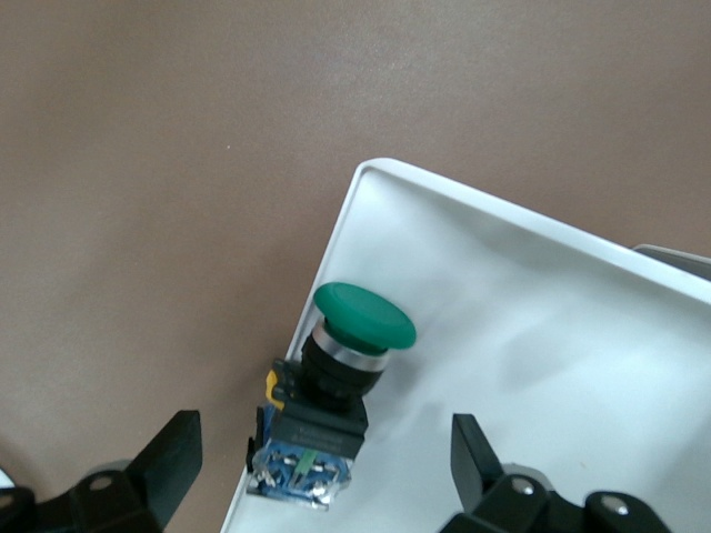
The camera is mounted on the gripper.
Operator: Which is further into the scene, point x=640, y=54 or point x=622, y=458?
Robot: point x=640, y=54
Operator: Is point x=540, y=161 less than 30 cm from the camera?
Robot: yes
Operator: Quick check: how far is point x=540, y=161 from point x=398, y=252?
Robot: roughly 10.8 cm
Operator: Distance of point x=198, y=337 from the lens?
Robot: roughly 26.5 cm
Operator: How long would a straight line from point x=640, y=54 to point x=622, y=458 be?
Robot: roughly 19.3 cm
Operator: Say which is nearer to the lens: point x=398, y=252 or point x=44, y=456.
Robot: point x=398, y=252
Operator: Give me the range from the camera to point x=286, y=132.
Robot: roughly 23.4 cm
